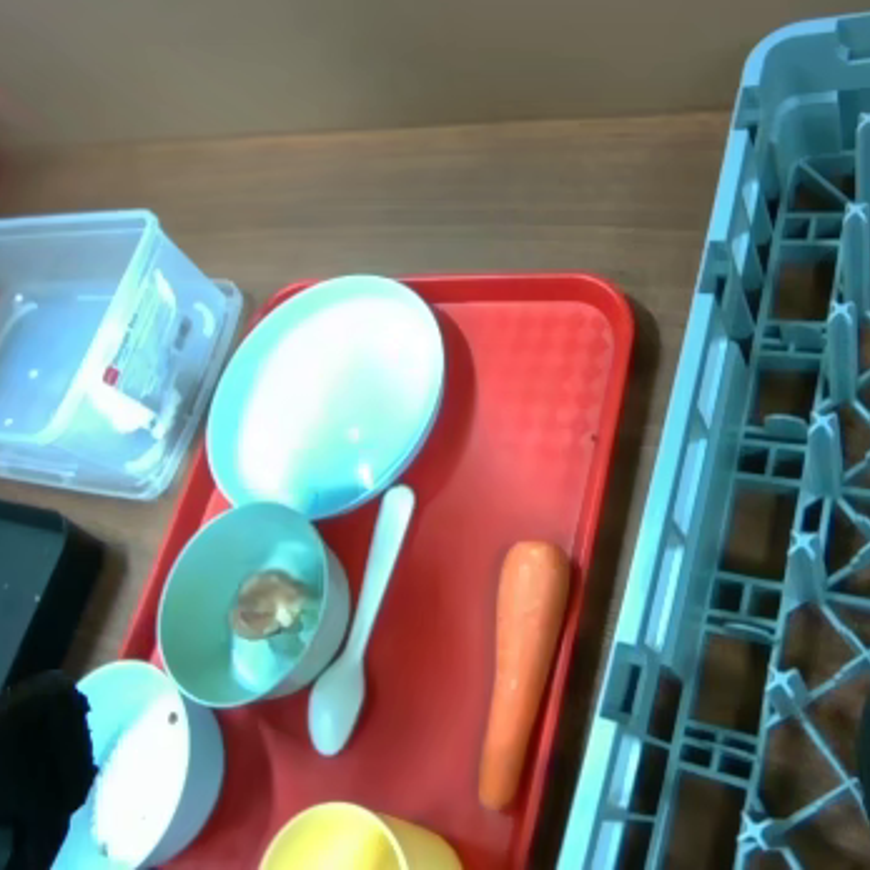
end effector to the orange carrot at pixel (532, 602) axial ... 0.260 m
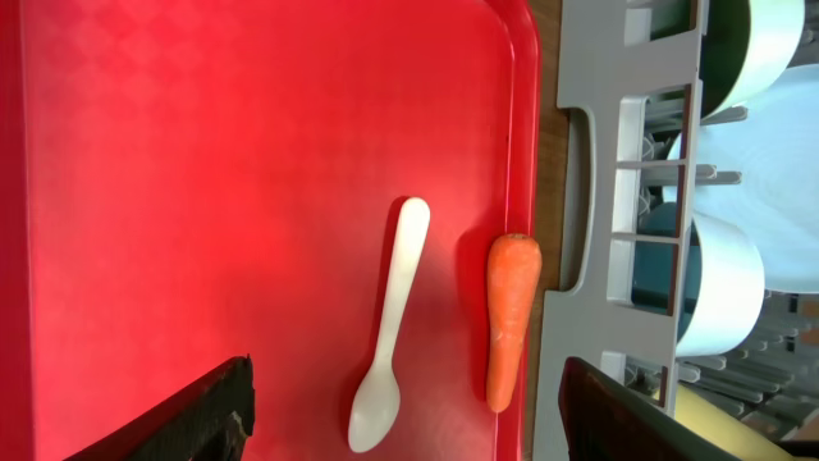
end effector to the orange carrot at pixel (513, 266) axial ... 0.170 m
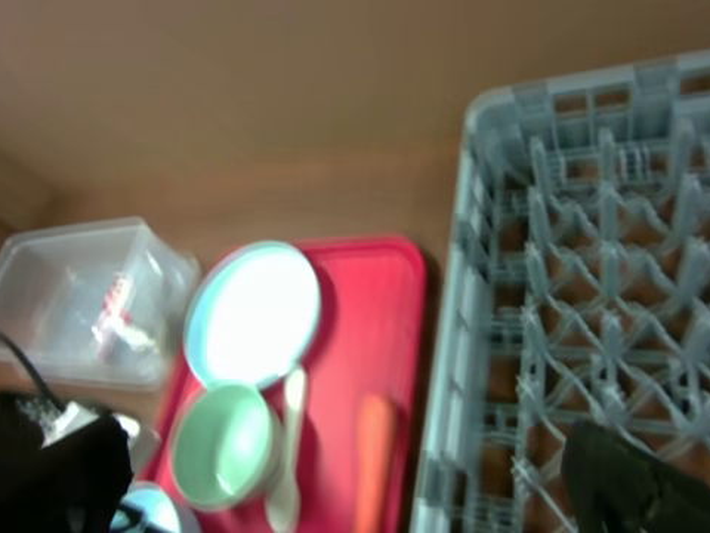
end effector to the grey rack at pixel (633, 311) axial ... 0.260 m
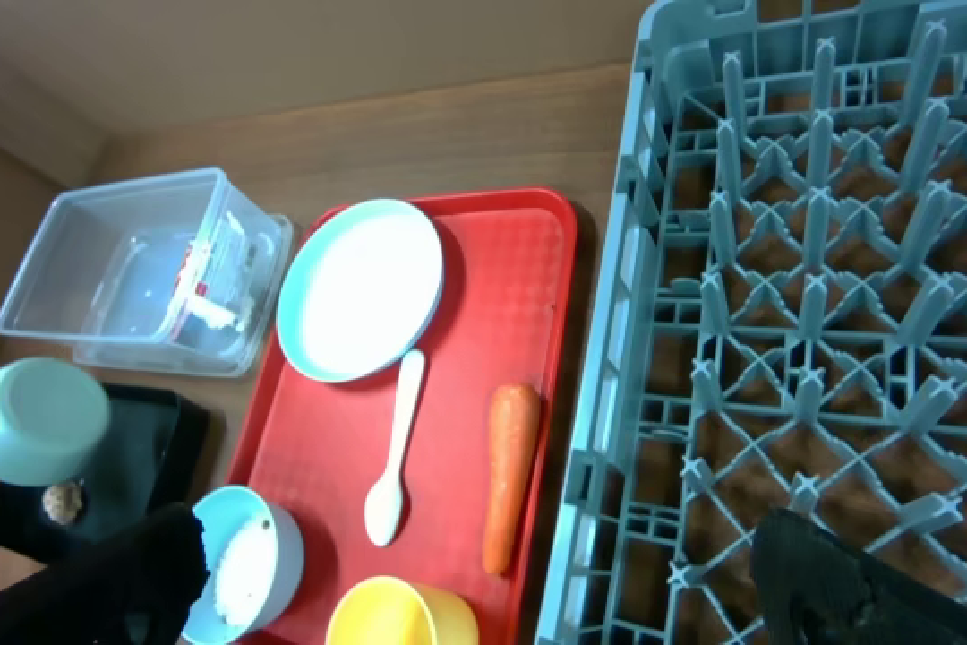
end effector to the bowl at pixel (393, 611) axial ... 0.182 m
